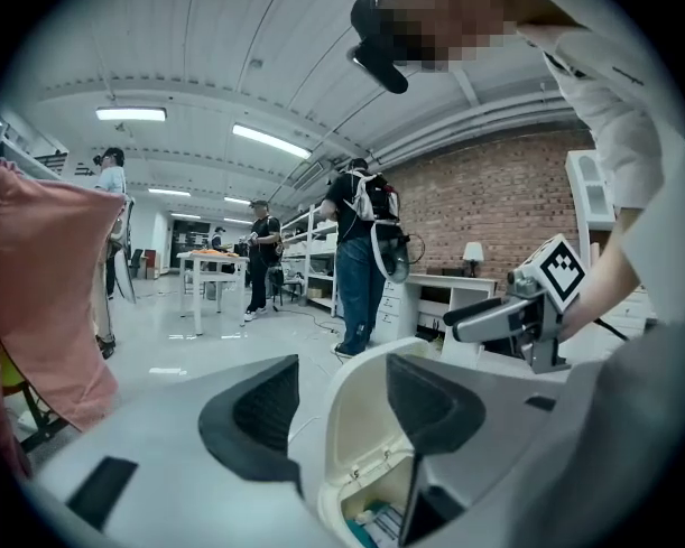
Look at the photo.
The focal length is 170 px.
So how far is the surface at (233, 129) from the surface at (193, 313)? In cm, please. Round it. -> 260 cm
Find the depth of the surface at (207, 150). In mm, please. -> 2401 mm
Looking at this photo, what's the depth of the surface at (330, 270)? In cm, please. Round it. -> 330 cm
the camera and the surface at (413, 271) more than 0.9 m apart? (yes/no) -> Yes
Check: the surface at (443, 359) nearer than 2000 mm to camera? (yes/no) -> Yes
